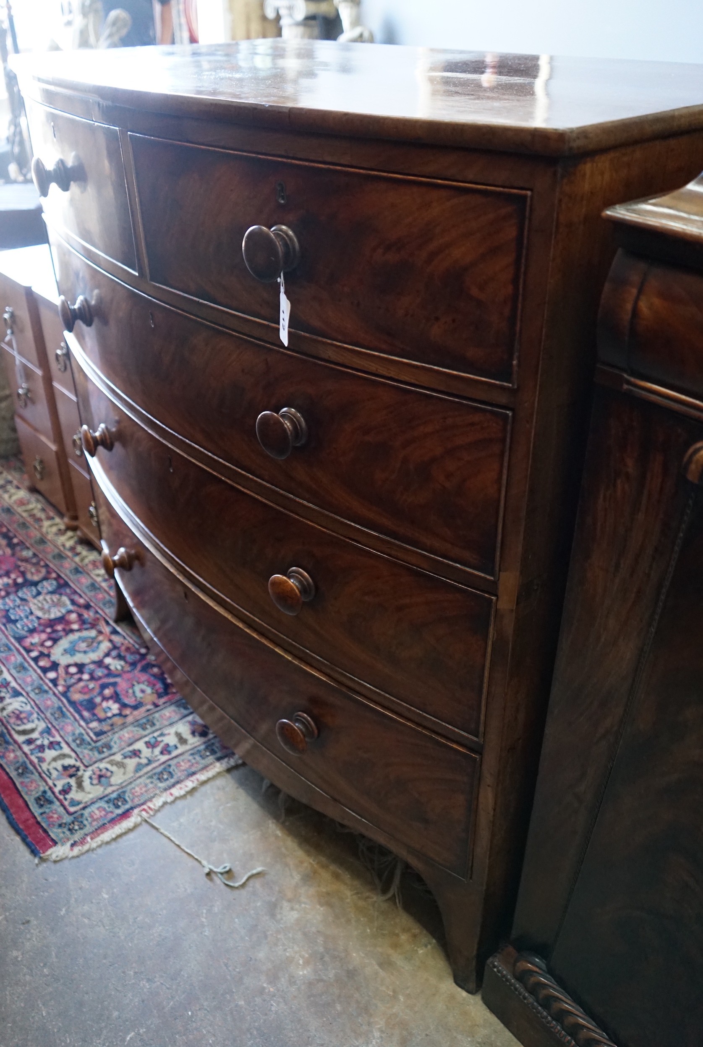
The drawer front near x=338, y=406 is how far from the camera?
144 centimetres.

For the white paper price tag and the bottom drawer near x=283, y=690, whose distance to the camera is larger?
The bottom drawer.

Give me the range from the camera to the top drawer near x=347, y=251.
134 centimetres.

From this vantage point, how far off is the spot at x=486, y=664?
143 centimetres.

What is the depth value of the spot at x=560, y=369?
128 centimetres.

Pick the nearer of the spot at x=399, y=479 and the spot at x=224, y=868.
The spot at x=399, y=479.

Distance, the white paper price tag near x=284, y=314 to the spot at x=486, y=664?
47 centimetres.

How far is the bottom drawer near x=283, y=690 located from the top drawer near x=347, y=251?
67 centimetres.

